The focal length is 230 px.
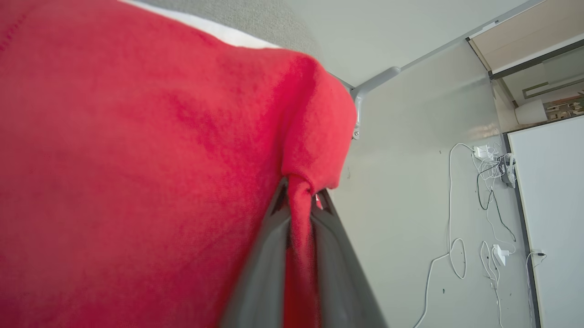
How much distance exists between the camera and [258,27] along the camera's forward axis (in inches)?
9.35

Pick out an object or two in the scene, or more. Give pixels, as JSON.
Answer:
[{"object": "garment", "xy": [137, 160]}]
